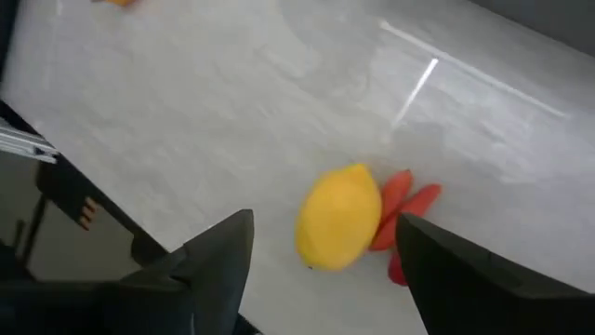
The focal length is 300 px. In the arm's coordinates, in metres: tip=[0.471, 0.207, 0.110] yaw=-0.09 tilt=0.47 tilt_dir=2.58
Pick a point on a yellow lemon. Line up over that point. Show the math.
Yellow lemon: at (341, 207)
Where the gripper would land: (369, 184)
Gap right in the image: about -0.013 m
Gap up in the image: about -0.012 m
Image right, in the arm's axes = (cos(yaw), sin(yaw)) = (cos(-0.09), sin(-0.09)) = (0.996, -0.090)
Image up, in the arm's axes = (-sin(yaw), cos(yaw)) = (0.090, 0.996)
Move = gap right * image right + gap up * image up = -0.013 * (0.996, -0.090) + (-0.012) * (0.090, 0.996) = (-0.014, -0.011) m
New position = tip + move = (0.471, 0.207) + (-0.014, -0.011) = (0.457, 0.196) m
Distance to move = sqrt((-0.014)^2 + (-0.011)^2) = 0.018 m
Lined up before the move (within 0.02 m)? 0.018 < 0.02, so yes
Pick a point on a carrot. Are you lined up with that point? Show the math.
Carrot: at (416, 206)
Where the gripper would land: (369, 184)
Gap right in the image: about 0.025 m
Gap up in the image: about -0.017 m
Image right, in the arm's axes = (cos(yaw), sin(yaw)) = (cos(-0.09), sin(-0.09)) = (0.996, -0.090)
Image up, in the arm's axes = (-sin(yaw), cos(yaw)) = (0.090, 0.996)
Move = gap right * image right + gap up * image up = 0.025 * (0.996, -0.090) + (-0.017) * (0.090, 0.996) = (0.023, -0.019) m
New position = tip + move = (0.471, 0.207) + (0.023, -0.019) = (0.494, 0.188) m
Distance to move = sqrt(0.023^2 + (-0.019)^2) = 0.030 m
Lined up (within 0.02 m)? 0.030 >= 0.02, so no
